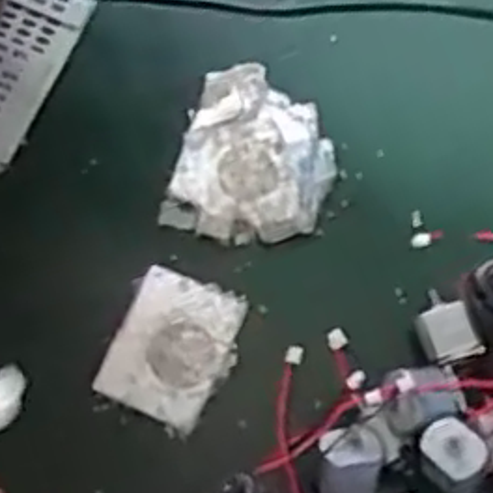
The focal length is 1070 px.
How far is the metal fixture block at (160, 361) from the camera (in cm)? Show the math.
Edges: (211, 283), (145, 415)
Actual size ~ 4.9 cm
Apparent size = sqrt((211 - 145)**2 + (415 - 283)**2) = 148 px
Distance = focal length * actual size / apparent size = 1070 * 4.9 / 148 = 35.4 cm
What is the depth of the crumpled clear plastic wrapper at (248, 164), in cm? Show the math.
Edges: (264, 65), (210, 238)
Actual size ~ 6.5 cm
Apparent size = sqrt((264 - 210)**2 + (238 - 65)**2) = 181 px
Distance = focal length * actual size / apparent size = 1070 * 6.5 / 181 = 38.4 cm
